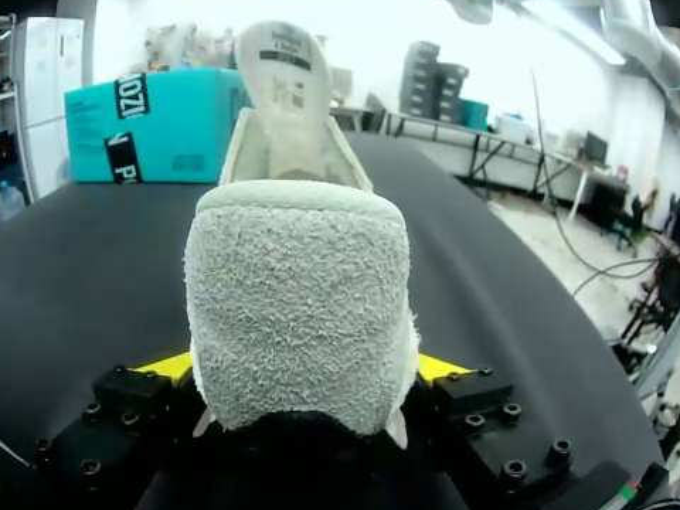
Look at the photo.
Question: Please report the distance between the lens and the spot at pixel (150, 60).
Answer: 2.37 m

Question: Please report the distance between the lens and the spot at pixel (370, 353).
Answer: 0.07 m

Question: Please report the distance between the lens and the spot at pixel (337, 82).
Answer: 2.67 m

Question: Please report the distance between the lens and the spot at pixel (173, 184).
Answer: 0.35 m

